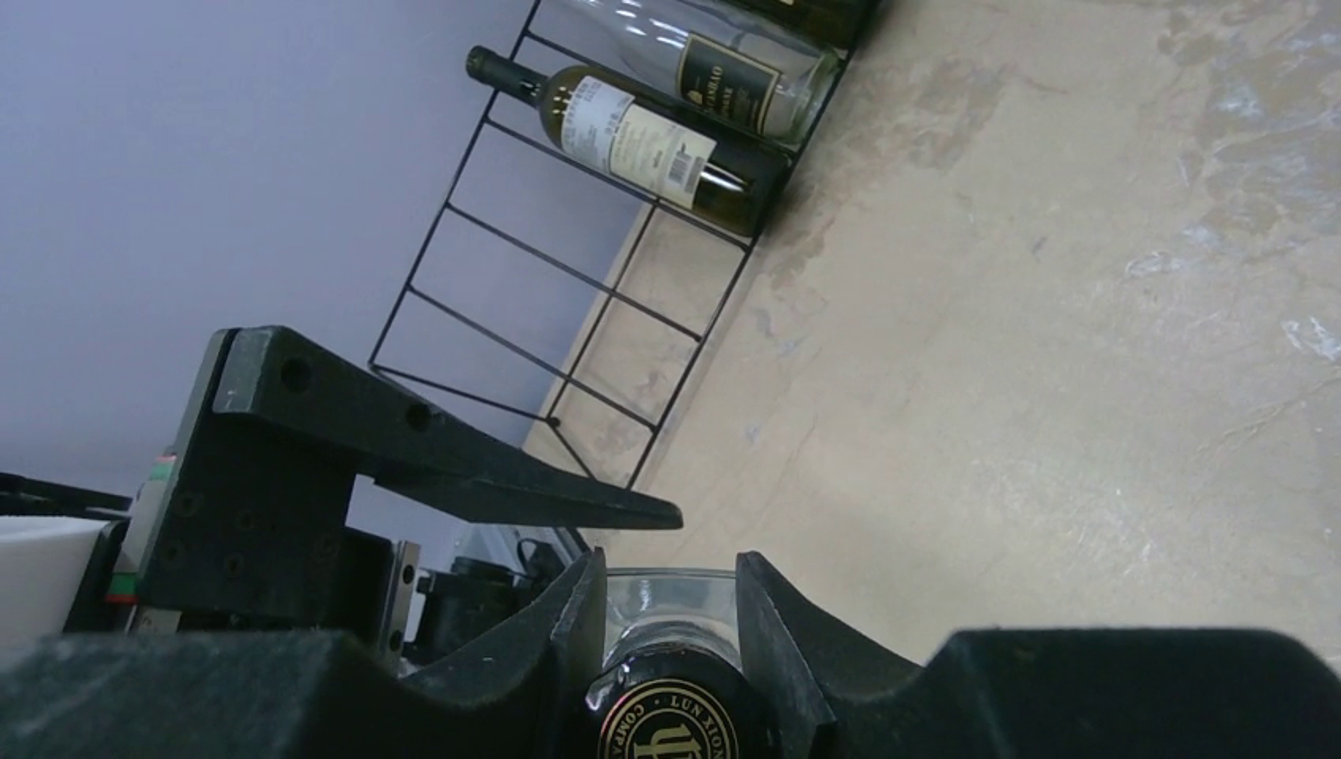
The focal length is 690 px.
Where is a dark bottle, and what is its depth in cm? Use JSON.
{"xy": [634, 135], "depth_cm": 54.5}
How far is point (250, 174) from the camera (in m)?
0.636
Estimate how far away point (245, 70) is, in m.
0.606
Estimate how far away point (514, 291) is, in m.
0.793
